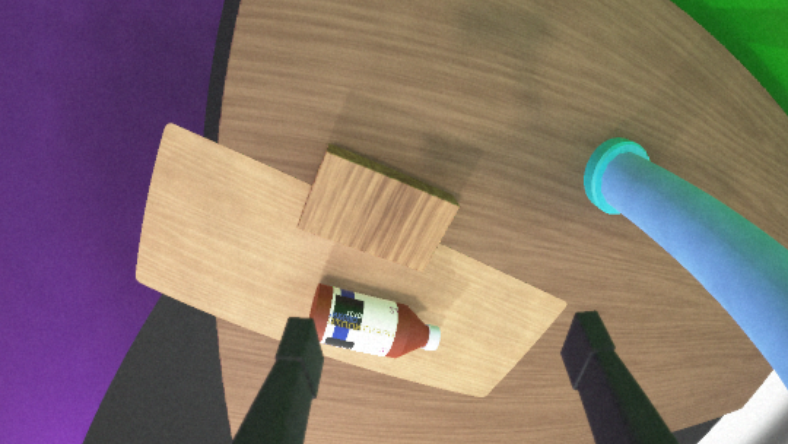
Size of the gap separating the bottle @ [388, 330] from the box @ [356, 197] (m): 0.05 m
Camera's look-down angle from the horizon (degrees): 64°
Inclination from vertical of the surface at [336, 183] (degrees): 90°
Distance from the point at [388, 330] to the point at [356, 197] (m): 0.14 m
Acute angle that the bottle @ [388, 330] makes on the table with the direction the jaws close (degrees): 22°
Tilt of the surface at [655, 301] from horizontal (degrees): 0°
